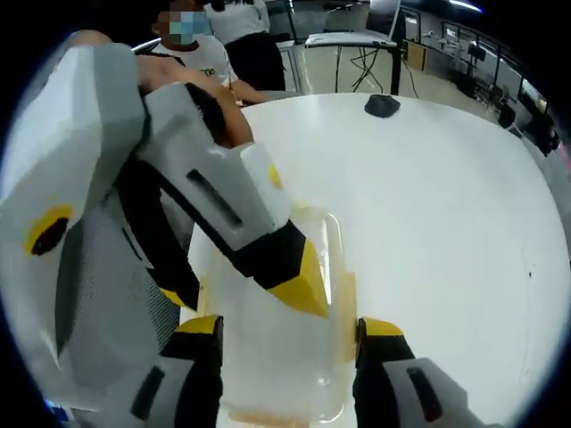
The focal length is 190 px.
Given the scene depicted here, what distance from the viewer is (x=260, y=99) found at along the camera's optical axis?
70.5 centimetres

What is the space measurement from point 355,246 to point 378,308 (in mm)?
76

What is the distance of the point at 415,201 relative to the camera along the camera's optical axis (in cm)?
21.0

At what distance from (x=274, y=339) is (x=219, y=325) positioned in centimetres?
11.1

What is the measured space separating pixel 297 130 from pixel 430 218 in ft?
0.884

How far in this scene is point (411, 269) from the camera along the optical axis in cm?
17.5

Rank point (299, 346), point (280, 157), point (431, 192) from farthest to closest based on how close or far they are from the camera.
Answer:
point (280, 157)
point (431, 192)
point (299, 346)

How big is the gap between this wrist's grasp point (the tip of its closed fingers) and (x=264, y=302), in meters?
0.082

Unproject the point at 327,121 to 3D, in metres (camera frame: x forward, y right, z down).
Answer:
(0.318, 0.080, -0.204)

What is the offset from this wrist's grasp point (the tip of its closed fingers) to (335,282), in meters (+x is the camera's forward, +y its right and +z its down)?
(0.062, 0.041, 0.004)

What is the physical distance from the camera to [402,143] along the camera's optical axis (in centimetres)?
26.0

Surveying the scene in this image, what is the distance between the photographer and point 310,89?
5.594 feet

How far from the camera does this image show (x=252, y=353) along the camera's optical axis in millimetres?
171

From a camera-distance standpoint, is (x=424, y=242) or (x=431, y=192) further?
(x=431, y=192)

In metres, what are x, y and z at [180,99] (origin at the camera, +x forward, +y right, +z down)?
(0.043, -0.034, -0.042)

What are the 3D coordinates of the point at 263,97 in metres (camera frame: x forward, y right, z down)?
(0.704, -0.104, -0.589)

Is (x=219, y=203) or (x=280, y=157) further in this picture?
(x=280, y=157)

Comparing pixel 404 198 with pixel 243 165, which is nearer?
pixel 243 165

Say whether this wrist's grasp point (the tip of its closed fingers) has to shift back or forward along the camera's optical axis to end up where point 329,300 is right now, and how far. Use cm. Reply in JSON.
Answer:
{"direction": "forward", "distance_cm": 5.6}

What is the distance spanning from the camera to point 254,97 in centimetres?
70.3

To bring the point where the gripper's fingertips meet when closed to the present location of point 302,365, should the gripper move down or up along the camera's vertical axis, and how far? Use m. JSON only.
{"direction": "down", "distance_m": 0.089}

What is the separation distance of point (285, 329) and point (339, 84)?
244.8cm

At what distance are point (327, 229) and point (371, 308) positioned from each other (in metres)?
0.105

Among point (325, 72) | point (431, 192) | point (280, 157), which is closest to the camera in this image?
point (431, 192)

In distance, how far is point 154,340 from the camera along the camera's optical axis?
0.603 ft

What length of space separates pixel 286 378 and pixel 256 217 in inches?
7.37

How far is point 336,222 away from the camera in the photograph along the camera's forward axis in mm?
217
